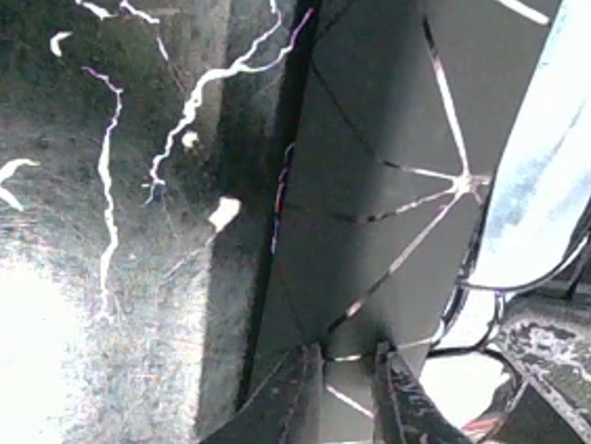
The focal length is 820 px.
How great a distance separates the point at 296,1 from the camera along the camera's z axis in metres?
0.13

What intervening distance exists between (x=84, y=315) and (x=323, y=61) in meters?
0.06

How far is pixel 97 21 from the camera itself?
4.57 inches

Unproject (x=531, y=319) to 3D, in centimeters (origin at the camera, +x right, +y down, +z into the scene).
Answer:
(4.6, 1.9, 15.4)

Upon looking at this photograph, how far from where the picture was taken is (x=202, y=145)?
0.14 meters

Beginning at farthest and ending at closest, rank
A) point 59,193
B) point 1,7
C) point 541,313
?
point 541,313, point 59,193, point 1,7

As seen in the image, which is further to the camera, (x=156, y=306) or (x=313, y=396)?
(x=156, y=306)

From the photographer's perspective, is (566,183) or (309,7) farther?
(566,183)

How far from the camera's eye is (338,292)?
0.14 metres

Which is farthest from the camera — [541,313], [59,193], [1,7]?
[541,313]

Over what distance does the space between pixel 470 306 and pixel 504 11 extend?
8.4cm

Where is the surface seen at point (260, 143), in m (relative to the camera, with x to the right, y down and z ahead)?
(-0.006, -0.013, 0.142)

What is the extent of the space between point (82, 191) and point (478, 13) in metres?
0.07

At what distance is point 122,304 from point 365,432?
0.05 meters

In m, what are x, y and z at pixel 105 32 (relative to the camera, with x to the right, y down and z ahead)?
(-0.026, -0.026, 0.118)

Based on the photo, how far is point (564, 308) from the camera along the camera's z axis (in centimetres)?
15.2

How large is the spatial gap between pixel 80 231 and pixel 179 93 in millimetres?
29

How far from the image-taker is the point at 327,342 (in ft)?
0.47

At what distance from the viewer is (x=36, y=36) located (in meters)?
0.11

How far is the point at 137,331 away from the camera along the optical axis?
0.16 m

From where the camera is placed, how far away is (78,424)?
0.17 meters
